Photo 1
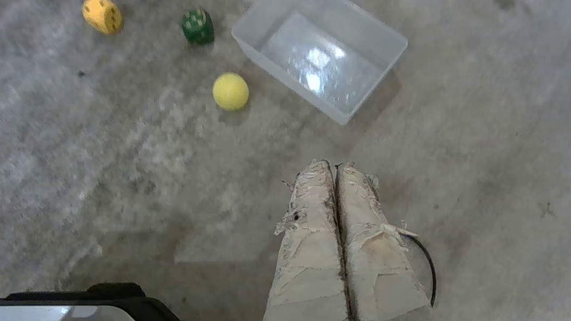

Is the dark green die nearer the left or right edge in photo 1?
left
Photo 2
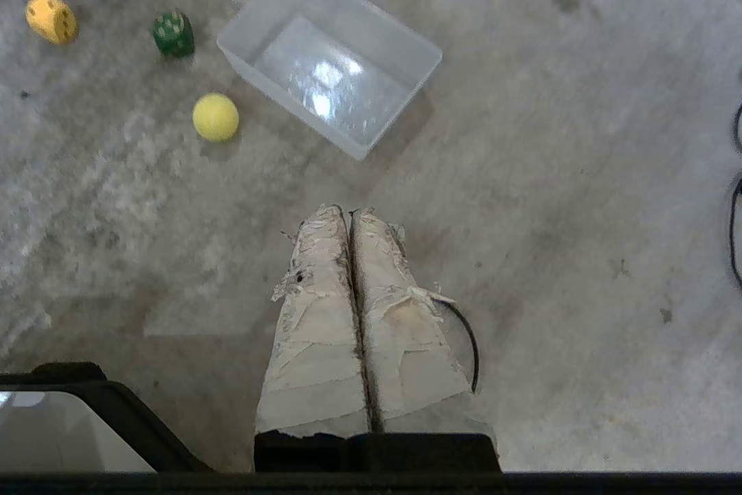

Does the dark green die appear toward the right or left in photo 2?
left
